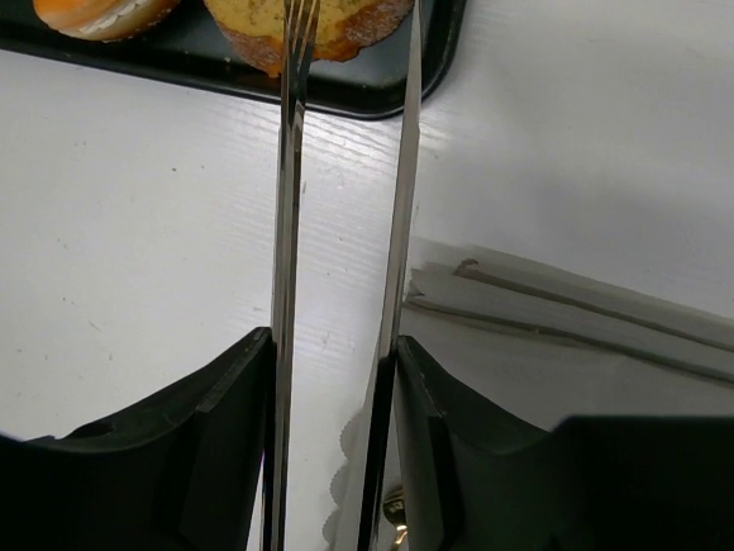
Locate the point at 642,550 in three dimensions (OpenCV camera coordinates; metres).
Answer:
(0.016, 0.016, 0.029)

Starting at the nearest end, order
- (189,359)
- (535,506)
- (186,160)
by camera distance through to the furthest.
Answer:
(535,506) < (186,160) < (189,359)

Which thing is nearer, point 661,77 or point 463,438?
point 463,438

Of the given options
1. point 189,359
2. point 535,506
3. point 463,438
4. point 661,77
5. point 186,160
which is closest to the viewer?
point 535,506

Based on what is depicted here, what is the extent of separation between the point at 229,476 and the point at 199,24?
0.248 m

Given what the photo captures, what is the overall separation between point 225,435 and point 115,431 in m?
0.026

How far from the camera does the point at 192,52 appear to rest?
0.268 meters

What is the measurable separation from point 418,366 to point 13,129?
1.072ft

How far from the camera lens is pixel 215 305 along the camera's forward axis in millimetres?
310

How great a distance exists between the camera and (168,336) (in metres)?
0.324

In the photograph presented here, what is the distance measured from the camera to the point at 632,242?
24.8 centimetres

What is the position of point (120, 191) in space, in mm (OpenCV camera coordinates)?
(-152, -52, 302)

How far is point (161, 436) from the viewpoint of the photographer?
0.066m

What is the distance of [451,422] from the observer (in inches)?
3.15

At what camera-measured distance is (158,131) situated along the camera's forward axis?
0.286 metres

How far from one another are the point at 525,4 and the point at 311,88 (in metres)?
0.107

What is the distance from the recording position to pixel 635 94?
0.231 m

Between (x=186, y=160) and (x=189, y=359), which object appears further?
(x=189, y=359)

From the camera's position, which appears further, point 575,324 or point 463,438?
point 575,324

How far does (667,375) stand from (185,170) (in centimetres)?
28.4

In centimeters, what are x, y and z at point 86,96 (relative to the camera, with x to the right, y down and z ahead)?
(-16.7, -10.6, 29.1)

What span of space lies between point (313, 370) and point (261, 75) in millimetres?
171

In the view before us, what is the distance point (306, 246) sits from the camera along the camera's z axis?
11.26 inches
